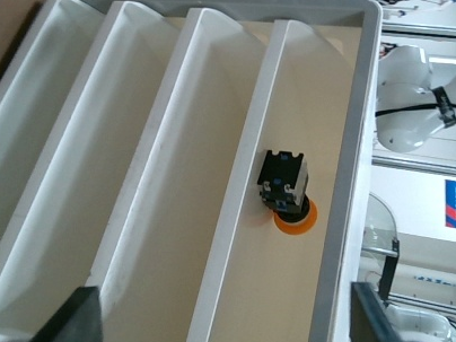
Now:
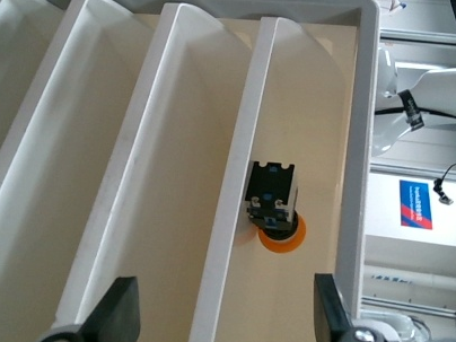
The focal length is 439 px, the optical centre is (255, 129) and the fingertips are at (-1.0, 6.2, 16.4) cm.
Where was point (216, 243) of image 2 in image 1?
[222, 226]
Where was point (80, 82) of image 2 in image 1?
[118, 77]
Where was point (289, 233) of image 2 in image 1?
[300, 216]
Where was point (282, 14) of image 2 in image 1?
[294, 16]
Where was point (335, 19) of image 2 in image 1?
[343, 21]
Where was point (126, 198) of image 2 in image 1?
[153, 176]
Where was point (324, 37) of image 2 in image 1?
[334, 38]
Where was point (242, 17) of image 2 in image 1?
[259, 20]
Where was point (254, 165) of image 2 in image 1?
[267, 153]
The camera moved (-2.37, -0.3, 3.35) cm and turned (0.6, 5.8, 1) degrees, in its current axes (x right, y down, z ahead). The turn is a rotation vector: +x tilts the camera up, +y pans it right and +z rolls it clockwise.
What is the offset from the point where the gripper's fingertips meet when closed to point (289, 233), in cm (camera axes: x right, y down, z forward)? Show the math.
Match in image 1: (300, 216)
Lens distortion: small
With the camera's turn undone = (300, 216) rotated by (-0.6, -5.8, -1) degrees = (257, 220)
Shift in x = 257 - 289 = -32 px
Pixels from centre = 257 - 255 = 2 px
Depth = (focal length * move right - pixels from centre * move ahead) / shift = (439 * (-2.37) - 2 * 3.35) / (-32) = (-1040.43 - 6.7) / (-32) = -1047.13 / (-32) = 32.7 cm
Right of the camera = (x - centre x) * depth / focal length = (289 - 255) * 32.7 / 439 = 2.5 cm
Down from the camera = (y - centre y) * depth / focal length = (233 - 129) * 32.7 / 439 = 7.7 cm
Offset = (right, down, depth) - fingertips = (2.5, 7.7, 32.7) - (-1.0, 6.2, 16.4) = (3.5, 1.5, 16.3) cm
Between the fingers? no
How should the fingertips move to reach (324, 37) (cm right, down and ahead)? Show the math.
Match in image 1: (334, 38)
Lens distortion: small
With the camera's turn undone = (334, 38) rotated by (-0.6, -5.8, -1) degrees = (287, 43)
Shift in x = 287 - 324 = -37 px
Pixels from centre = 287 - 255 = 32 px
Depth = (focal length * move right - pixels from centre * move ahead) / shift = (439 * (-2.37) - 32 * 3.35) / (-37) = (-1040.43 - 107.2) / (-37) = -1147.63 / (-37) = 31.0 cm
Right of the camera = (x - centre x) * depth / focal length = (324 - 255) * 31.0 / 439 = 4.9 cm
Down from the camera = (y - centre y) * depth / focal length = (37 - 129) * 31.0 / 439 = -6.5 cm
Offset = (right, down, depth) - fingertips = (4.9, -6.5, 31.0) - (-1.0, 6.2, 16.4) = (5.9, -12.7, 14.6) cm
Between the fingers? no
